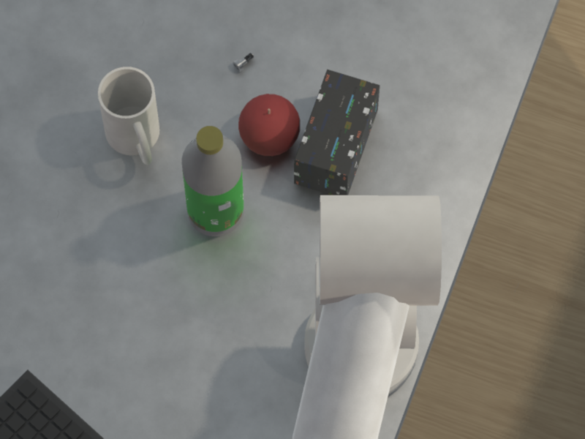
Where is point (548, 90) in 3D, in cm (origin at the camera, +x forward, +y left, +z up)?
(361.6, -40.1, 20.2)

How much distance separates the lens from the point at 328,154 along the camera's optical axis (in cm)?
272.3

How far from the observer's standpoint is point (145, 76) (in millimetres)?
2719

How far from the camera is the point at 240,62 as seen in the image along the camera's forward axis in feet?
9.29

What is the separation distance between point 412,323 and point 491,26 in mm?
508

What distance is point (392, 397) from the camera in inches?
105.92

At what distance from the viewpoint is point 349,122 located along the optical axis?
273.8cm

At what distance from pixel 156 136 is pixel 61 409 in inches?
14.18

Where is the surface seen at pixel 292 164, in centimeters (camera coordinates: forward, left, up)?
(279.8, 0.0, 6.6)

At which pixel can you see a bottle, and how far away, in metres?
(213, 182), 2.617 metres

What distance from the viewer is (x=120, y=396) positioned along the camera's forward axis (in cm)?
269.1

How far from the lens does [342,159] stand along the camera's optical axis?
8.925 feet

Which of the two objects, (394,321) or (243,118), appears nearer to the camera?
(394,321)

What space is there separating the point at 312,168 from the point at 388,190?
0.11 metres

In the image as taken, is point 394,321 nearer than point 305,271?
Yes

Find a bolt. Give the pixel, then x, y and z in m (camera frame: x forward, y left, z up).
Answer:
(242, 61), at (2.836, 0.061, 0.193)

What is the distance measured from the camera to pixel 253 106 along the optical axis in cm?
275.7

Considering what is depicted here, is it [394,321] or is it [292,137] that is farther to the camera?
[292,137]

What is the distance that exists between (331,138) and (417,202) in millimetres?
625
